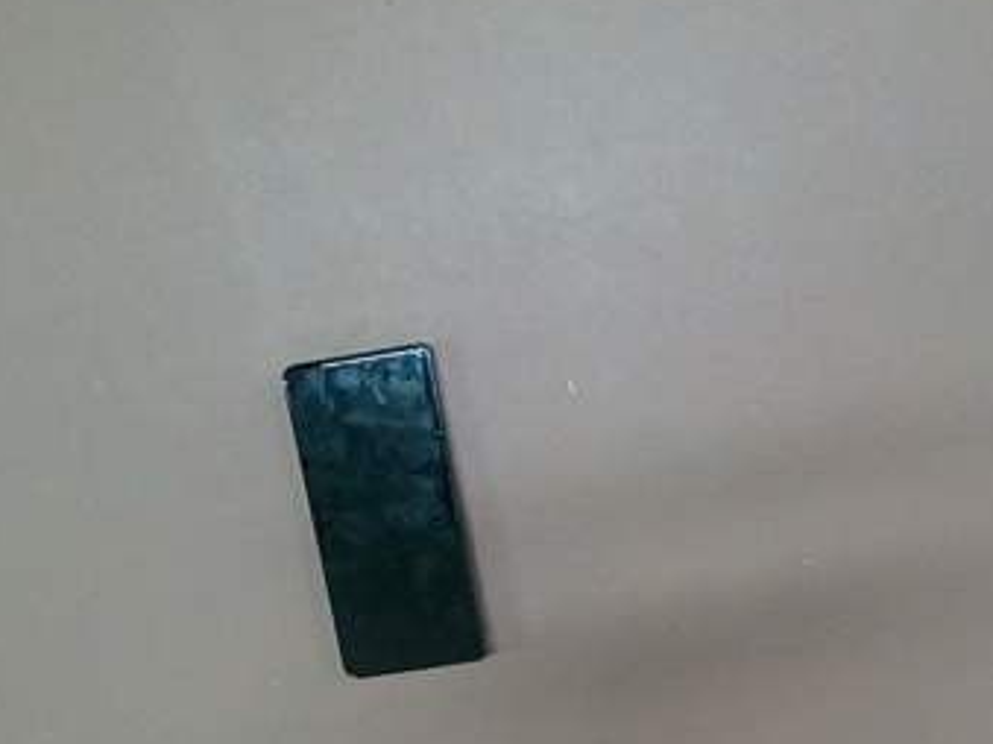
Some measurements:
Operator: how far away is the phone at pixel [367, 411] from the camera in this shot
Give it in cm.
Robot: 54
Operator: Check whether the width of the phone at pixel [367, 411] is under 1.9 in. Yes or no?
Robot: no
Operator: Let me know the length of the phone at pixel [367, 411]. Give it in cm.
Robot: 16
